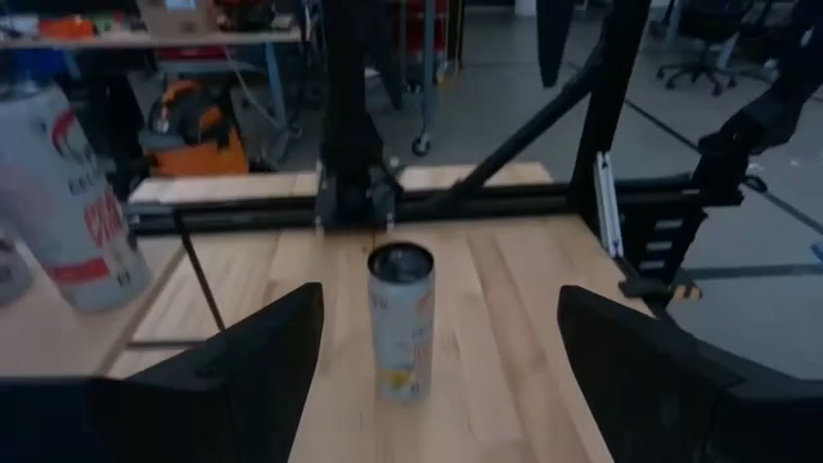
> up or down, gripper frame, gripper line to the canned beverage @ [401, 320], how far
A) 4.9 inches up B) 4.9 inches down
B
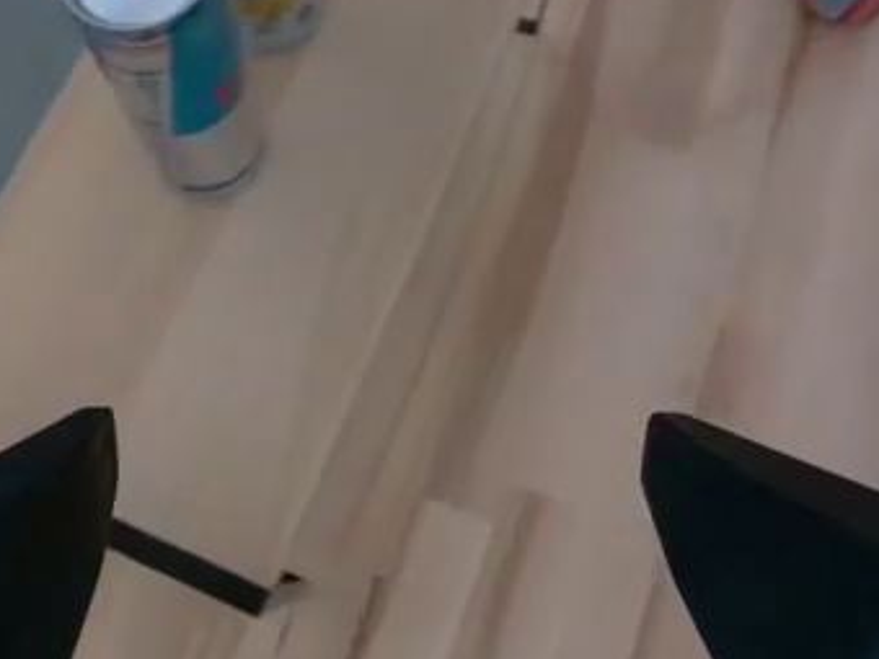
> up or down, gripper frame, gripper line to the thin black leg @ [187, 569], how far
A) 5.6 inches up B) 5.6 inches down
B
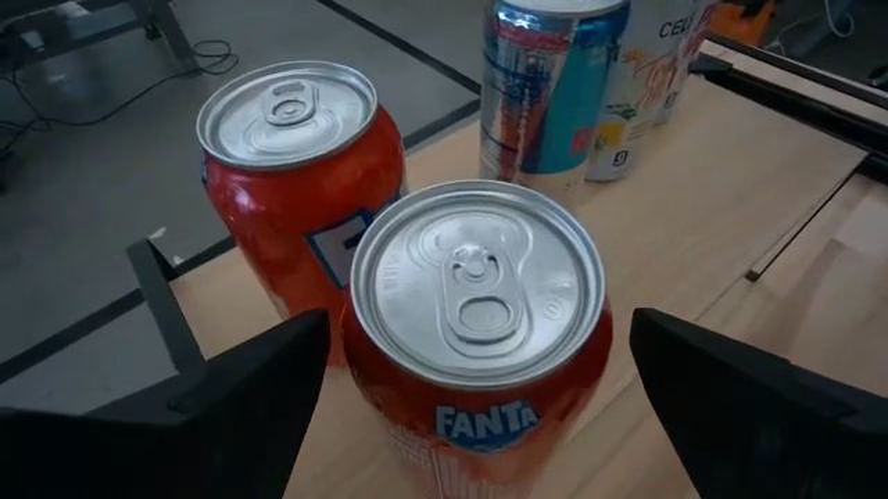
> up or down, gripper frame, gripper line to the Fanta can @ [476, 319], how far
0.5 inches up.
